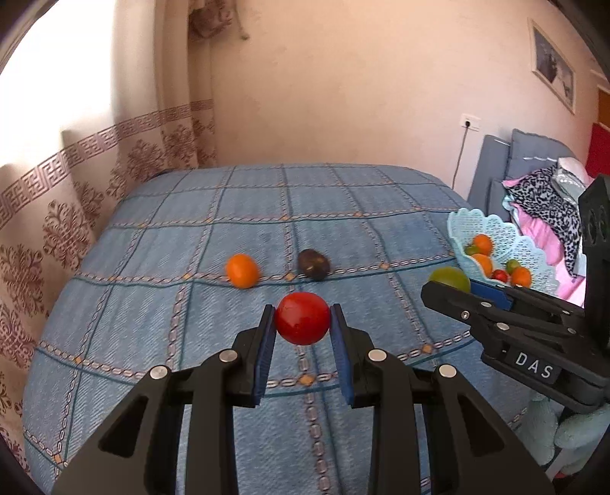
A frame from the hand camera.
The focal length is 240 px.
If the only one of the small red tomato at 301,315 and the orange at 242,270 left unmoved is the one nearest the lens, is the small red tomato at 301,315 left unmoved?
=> yes
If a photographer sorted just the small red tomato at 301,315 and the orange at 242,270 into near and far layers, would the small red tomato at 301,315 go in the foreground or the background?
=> the foreground
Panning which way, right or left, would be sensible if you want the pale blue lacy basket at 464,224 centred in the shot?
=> right
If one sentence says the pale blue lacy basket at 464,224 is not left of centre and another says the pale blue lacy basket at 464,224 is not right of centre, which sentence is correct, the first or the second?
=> the first
